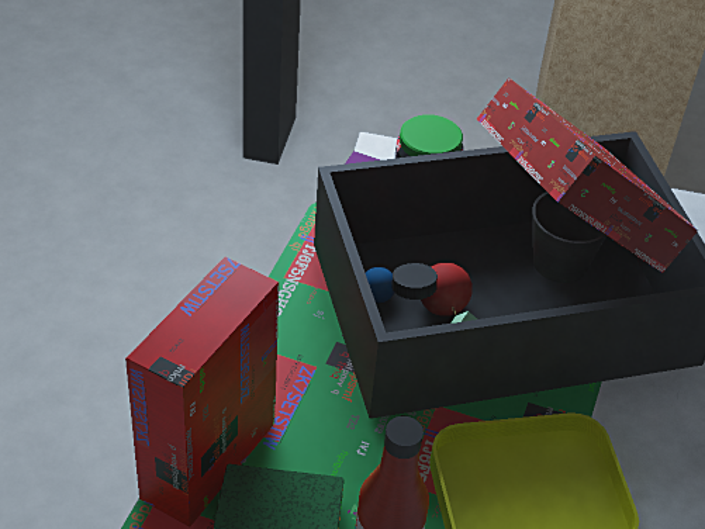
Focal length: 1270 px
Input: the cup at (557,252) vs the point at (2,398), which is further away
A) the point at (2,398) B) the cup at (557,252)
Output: A
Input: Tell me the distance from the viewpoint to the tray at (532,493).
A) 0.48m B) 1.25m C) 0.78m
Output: B
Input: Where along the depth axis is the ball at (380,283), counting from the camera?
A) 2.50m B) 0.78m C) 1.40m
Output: C
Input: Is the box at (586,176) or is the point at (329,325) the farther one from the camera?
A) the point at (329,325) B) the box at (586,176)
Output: A
